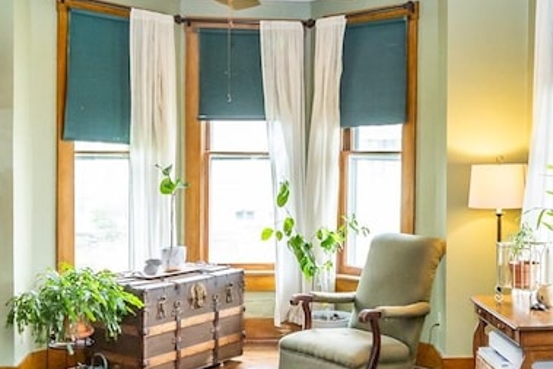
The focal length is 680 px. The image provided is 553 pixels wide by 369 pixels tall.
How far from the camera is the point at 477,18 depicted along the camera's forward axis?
14.9 feet

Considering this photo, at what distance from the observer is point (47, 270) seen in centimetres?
473

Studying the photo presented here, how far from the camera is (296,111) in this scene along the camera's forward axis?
18.0ft

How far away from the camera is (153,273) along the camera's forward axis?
16.0 ft

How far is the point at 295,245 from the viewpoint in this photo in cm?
524

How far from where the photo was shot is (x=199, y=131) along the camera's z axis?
563cm

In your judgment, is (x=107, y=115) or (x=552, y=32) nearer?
(x=552, y=32)

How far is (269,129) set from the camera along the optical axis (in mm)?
5483

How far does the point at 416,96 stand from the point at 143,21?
2141 millimetres

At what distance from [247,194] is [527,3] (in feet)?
8.64

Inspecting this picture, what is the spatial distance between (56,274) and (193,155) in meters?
1.59

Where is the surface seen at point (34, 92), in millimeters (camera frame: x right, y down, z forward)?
(-1625, -617, 4783)

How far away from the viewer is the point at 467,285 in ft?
14.9

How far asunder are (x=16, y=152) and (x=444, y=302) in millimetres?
2973

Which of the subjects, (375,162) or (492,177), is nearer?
(492,177)

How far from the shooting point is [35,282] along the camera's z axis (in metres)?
4.80

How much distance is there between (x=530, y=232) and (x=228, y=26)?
297cm

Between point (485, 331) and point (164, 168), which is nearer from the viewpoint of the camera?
point (485, 331)

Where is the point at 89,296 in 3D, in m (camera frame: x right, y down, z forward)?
(-1.13, 0.69, 4.25)

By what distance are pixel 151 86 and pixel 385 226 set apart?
211 centimetres

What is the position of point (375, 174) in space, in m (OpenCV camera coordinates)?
(0.79, -0.08, 5.41)
